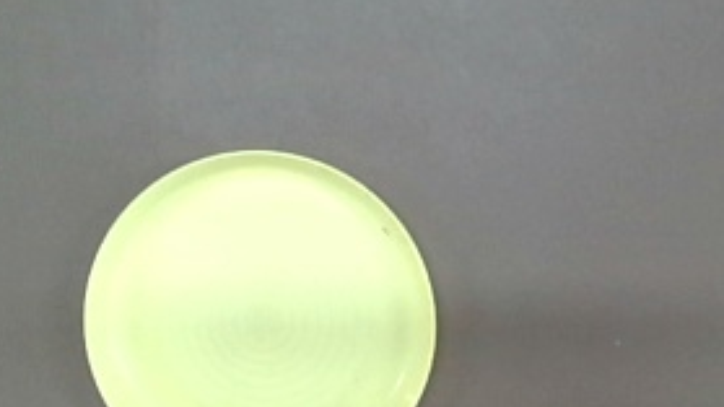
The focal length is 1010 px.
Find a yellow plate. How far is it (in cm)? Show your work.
Position in the image: (260, 317)
Opposite edges: (84, 322), (434, 322)
Span in pixels = 434 - 84 = 350 px
Physical span ≈ 18.7 cm
Depth = focal length × physical span / span in pixels = 1010 × 18.7 / 350 = 54.0 cm
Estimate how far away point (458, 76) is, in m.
0.53
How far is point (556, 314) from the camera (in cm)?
54.6
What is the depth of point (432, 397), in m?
0.55
